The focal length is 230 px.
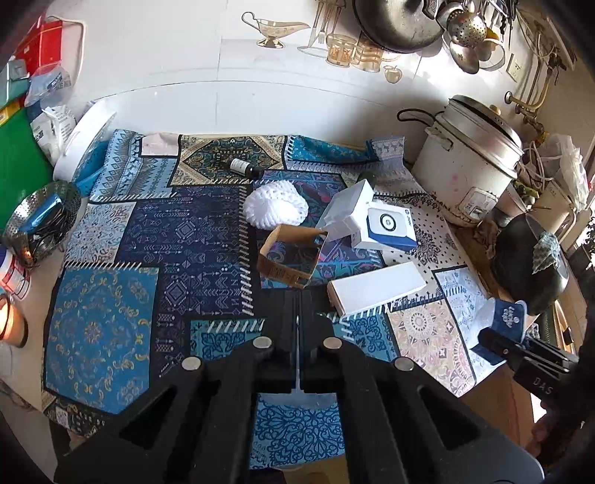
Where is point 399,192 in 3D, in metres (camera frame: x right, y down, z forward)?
(0.237, -0.113, 0.487)

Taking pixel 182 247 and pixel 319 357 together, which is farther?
pixel 182 247

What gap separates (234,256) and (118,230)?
0.201 meters

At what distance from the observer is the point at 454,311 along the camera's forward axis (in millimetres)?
301

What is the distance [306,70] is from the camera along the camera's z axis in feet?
1.179

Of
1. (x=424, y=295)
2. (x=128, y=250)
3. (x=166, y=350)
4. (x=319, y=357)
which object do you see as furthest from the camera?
(x=424, y=295)

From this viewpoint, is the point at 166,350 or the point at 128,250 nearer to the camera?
the point at 166,350

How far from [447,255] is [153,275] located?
50.4cm

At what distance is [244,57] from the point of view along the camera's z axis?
1.039 ft

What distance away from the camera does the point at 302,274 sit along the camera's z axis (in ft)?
0.846

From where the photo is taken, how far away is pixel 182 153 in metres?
0.412

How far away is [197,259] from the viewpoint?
0.281m

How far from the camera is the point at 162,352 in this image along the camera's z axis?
195 mm

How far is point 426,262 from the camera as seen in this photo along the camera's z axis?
0.362 meters

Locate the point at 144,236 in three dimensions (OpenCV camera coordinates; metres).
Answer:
(-0.226, -0.007, 0.283)

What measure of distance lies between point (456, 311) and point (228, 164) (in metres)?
0.504

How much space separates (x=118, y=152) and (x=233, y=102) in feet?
0.821

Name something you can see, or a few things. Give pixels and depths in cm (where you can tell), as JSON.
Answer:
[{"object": "small bottle", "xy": [243, 167], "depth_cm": 39.7}, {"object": "foam net", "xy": [275, 204]}, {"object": "rice cooker", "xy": [469, 175], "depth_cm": 35.4}, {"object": "blue-and-white box", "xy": [390, 232], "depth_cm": 33.8}, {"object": "open cardboard sleeve", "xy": [286, 276], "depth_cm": 26.9}, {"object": "long white box", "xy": [375, 292], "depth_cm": 28.2}]
